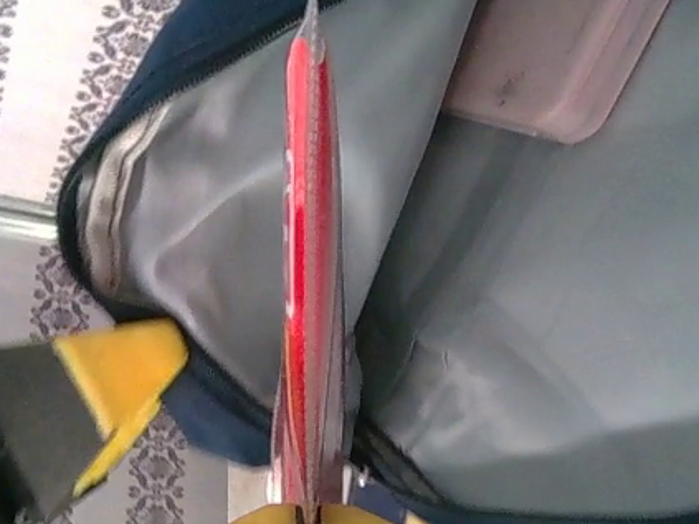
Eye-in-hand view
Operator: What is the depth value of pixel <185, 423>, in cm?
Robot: 23.1 cm.
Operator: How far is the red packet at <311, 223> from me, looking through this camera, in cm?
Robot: 9.0 cm.
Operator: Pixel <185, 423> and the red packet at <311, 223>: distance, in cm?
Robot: 16.4 cm.
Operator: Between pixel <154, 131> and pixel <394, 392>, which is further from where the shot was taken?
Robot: Pixel <394, 392>.
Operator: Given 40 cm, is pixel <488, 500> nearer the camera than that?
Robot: Yep.
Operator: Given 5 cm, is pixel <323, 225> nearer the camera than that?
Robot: Nope.
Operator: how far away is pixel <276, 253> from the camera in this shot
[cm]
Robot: 22.7 cm.
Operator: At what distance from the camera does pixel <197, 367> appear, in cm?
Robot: 21.7 cm.
